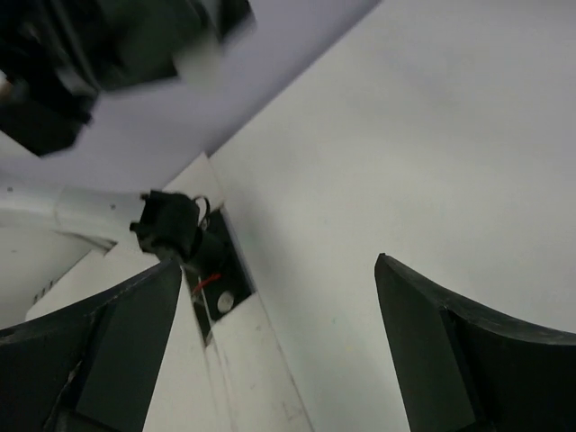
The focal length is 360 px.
### What's the camera-distance offset of the spot at x=319, y=266 beyond the spot at x=25, y=35?
approximately 21.4 cm

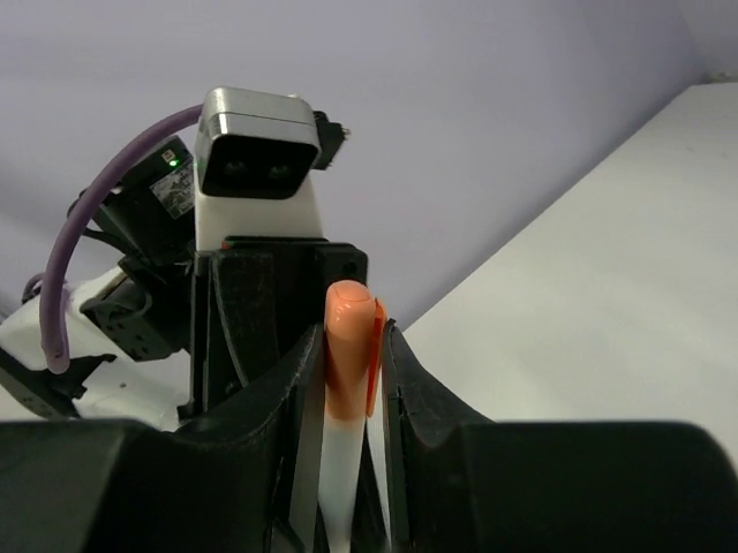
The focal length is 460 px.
### What's the camera-distance offset of the spot at x=73, y=386 beyond the spot at x=89, y=457?
approximately 41.8 cm

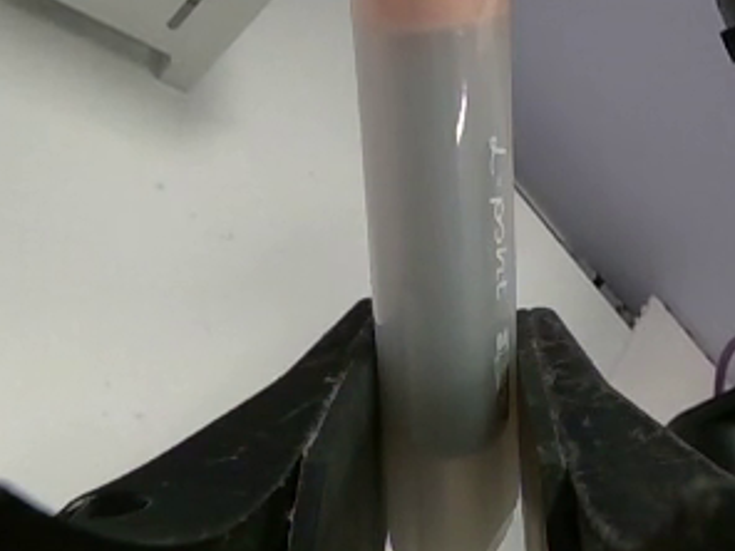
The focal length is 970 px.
### What's the camera-distance offset of the spot at x=535, y=150 beyond the spot at x=115, y=328?
approximately 36.4 cm

